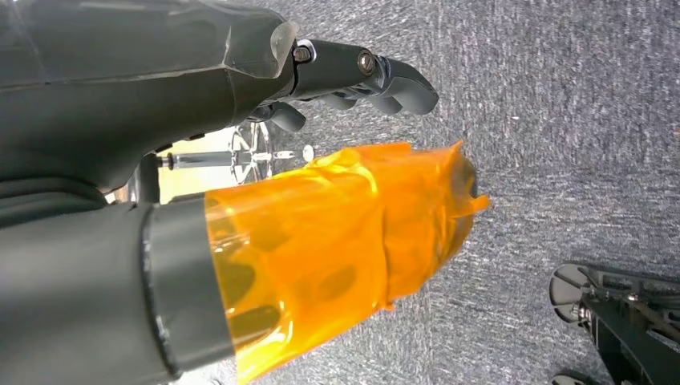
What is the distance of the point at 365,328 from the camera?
0.884 meters
